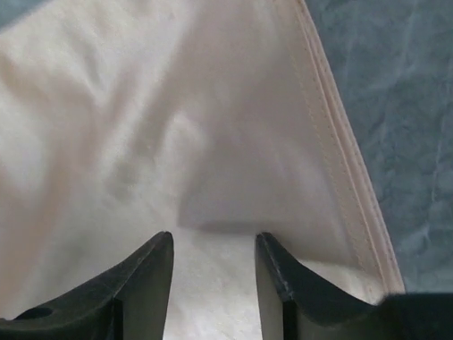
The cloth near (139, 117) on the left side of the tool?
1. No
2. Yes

2

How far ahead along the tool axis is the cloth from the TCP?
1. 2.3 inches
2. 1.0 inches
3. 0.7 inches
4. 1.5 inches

4

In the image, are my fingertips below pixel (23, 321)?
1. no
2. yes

1

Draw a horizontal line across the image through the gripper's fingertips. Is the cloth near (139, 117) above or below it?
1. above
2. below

1

